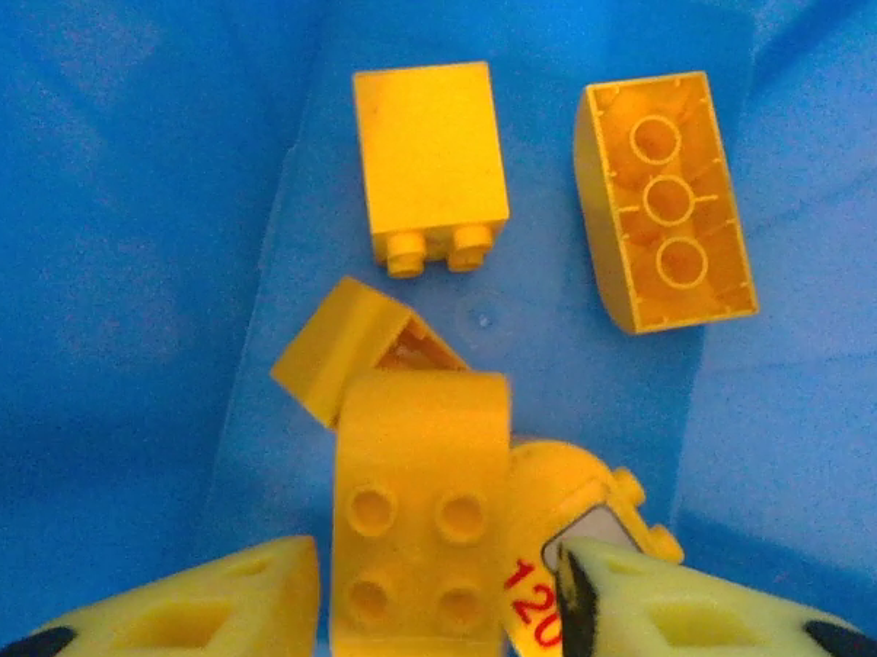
(1) If the camera were pointing due south, would the yellow-orange lego at pixel (423,436) be east or west of the yellow lego at pixel (649,156)?
(1) west
(2) east
Solution: 2
(2) If the yellow lego at pixel (649,156) got shoved away from the yellow-orange lego at pixel (423,436), would it move to the right from the camera's view?
(1) yes
(2) no
Solution: 1
(3) A robot must accept the correct claim about distance to the camera. Which does it accept: the yellow-orange lego at pixel (423,436) is nearer or the yellow lego at pixel (649,156) is nearer?
(1) the yellow-orange lego is nearer
(2) the yellow lego is nearer
Solution: 1
(4) In a nearest-first ordering of the yellow-orange lego at pixel (423,436) and the yellow lego at pixel (649,156) by distance from the camera, would placing the yellow lego at pixel (649,156) first be wrong or correct?
(1) correct
(2) wrong
Solution: 2
